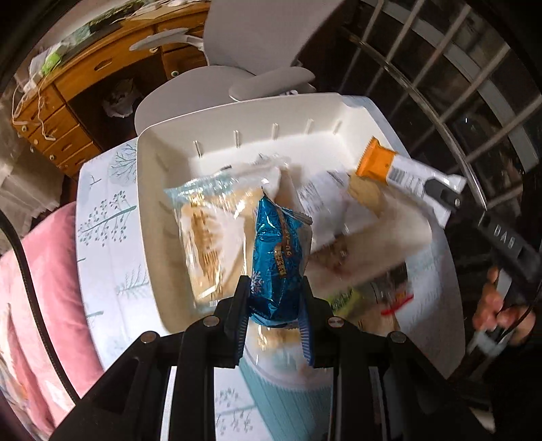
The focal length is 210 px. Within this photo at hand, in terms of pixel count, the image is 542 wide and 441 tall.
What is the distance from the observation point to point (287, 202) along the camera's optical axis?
0.23m

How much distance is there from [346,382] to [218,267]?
0.523 feet

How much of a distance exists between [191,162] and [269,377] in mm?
324

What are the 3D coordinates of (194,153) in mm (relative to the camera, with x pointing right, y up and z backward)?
(-112, 114, -283)

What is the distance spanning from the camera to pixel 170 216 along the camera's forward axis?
0.26 meters

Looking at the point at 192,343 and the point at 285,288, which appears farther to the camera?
the point at 285,288

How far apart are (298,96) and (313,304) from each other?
262 mm

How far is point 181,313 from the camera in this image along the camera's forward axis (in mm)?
192

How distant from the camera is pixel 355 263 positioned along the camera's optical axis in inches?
10.20

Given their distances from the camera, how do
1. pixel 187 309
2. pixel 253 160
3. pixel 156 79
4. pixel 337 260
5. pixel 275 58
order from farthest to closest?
pixel 156 79 > pixel 275 58 > pixel 253 160 > pixel 337 260 > pixel 187 309

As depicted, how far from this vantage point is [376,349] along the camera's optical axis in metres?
0.06

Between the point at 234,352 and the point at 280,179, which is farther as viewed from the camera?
the point at 280,179

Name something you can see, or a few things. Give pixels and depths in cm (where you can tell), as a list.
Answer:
- cushion (44, 271)
- tablecloth (105, 210): 26.0 cm
- rectangular plastic bin (237, 122): 25.6 cm
- glossy blue foil snack packet (279, 258): 9.7 cm

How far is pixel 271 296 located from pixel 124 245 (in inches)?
10.40

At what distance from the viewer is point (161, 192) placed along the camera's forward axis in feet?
0.81

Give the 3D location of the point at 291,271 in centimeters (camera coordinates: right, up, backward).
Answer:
(1.1, -2.0, -9.8)

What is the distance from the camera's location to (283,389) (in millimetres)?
221

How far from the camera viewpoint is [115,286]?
23.3cm
